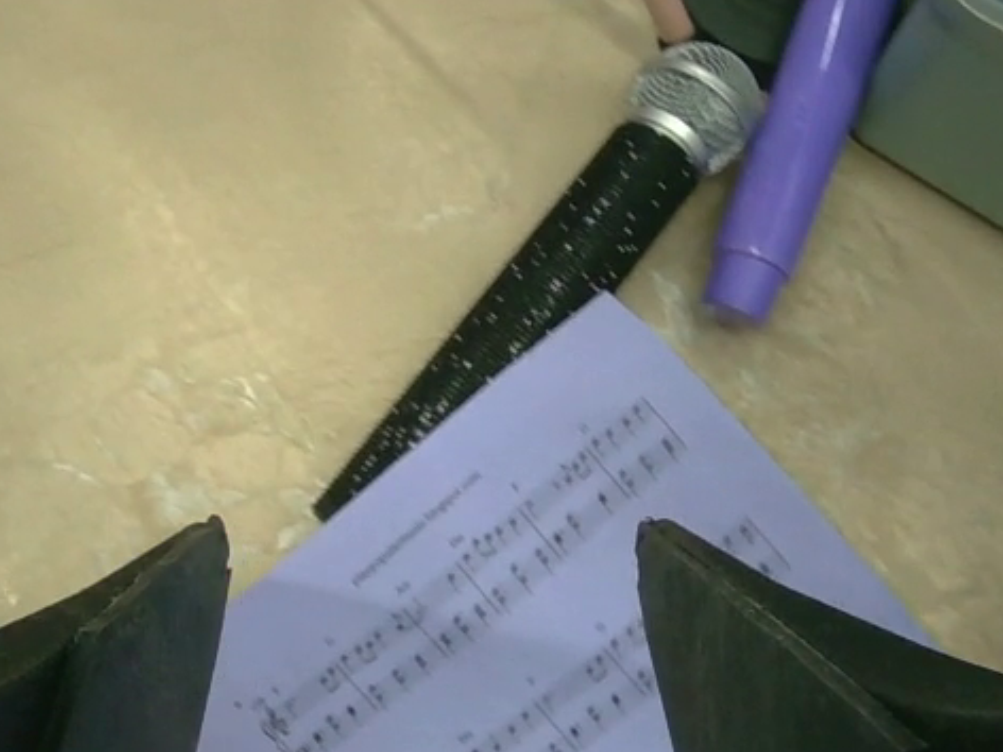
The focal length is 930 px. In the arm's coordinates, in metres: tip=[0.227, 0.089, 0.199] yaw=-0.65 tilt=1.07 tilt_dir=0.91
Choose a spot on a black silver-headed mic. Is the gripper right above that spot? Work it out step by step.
Black silver-headed mic: pixel (676, 141)
Going straight down, the gripper lands at: (419, 595)
Offset right in the image ≈ 0.096 m
Offset up in the image ≈ 0.162 m
Image right, in the arm's axes = (cos(yaw), sin(yaw)) = (cos(-0.65), sin(-0.65)) = (0.796, -0.605)
Image up, in the arm's axes = (-sin(yaw), cos(yaw)) = (0.605, 0.796)
Move = offset right × image right + offset up × image up = 0.096 × (0.796, -0.605) + 0.162 × (0.605, 0.796) = (0.174, 0.071) m
New position = tip + move = (0.227, 0.089) + (0.174, 0.071) = (0.401, 0.160) m
Distance to move = √(0.174² + 0.071²) = 0.188 m
Lined up (within 0.02 m)? 0.188 ≥ 0.02, so no
